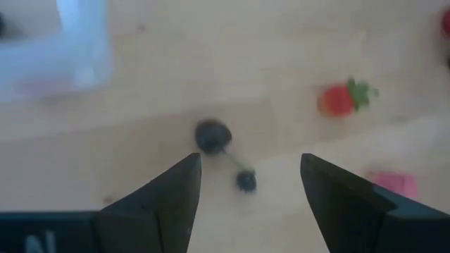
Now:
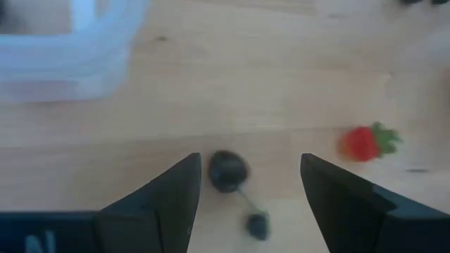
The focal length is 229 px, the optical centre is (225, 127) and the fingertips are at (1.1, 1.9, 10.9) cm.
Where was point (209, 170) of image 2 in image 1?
[196, 138]
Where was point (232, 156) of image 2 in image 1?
[216, 123]
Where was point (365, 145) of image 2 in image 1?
[343, 101]
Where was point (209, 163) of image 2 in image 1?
[194, 131]
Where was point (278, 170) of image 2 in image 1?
[260, 132]
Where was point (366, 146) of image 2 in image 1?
[344, 101]
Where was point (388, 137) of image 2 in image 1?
[364, 90]
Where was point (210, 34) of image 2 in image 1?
[186, 16]
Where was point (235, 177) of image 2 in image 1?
[220, 141]
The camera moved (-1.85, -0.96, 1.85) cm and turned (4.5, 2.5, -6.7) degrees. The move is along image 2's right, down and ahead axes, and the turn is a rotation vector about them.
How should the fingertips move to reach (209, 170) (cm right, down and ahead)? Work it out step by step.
Same point in image 1: (196, 138)
Lens distortion: small
Without the rotation = (196, 138) rotated by (-4.5, -2.5, 6.7) degrees = (183, 152)
Disparity in x = 183 - 209 = -26 px
Pixels from centre = 183 - 225 = -42 px
Depth = (focal length · move right - pixels from centre · move ahead) / disparity = (229 · (-1.85) - (-42) · 1.85) / (-26) = (-423.65 - (-77.7)) / (-26) = -345.95 / (-26) = 13.3 cm
Right of the camera = (x - centre x) · depth / focal length = (209 - 225) · 13.3 / 229 = -0.9 cm
Down from the camera = (y - centre y) · depth / focal length = (170 - 127) · 13.3 / 229 = 2.5 cm
From the fingertips = (right, down, depth) - fingertips = (-0.9, 2.5, 13.3) - (1.1, 1.9, 10.9) = (-2.0, 0.6, 2.4) cm
Between the fingers? no
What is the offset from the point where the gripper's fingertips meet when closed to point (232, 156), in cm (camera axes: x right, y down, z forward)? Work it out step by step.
Same point in image 1: (216, 123)
Lens distortion: small
Without the rotation = (216, 123) rotated by (-4.5, -2.5, 6.7) degrees = (205, 139)
Disparity in x = 205 - 232 = -27 px
Pixels from centre = 205 - 225 = -20 px
Depth = (focal length · move right - pixels from centre · move ahead) / disparity = (229 · (-1.85) - (-20) · 1.85) / (-27) = (-423.65 - (-37)) / (-27) = -386.65 / (-27) = 14.3 cm
Right of the camera = (x - centre x) · depth / focal length = (232 - 225) · 14.3 / 229 = 0.4 cm
Down from the camera = (y - centre y) · depth / focal length = (156 - 127) · 14.3 / 229 = 1.8 cm
From the fingertips = (right, down, depth) - fingertips = (0.4, 1.8, 14.3) - (1.1, 1.9, 10.9) = (-0.7, -0.1, 3.4) cm
Between the fingers? no
